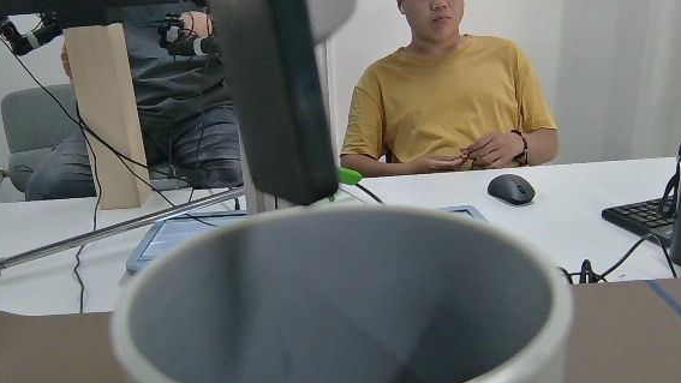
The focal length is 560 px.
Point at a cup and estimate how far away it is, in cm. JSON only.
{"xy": [336, 337], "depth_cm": 14.6}
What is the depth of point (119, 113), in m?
1.18
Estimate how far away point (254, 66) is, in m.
0.12
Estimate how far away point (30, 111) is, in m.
2.25
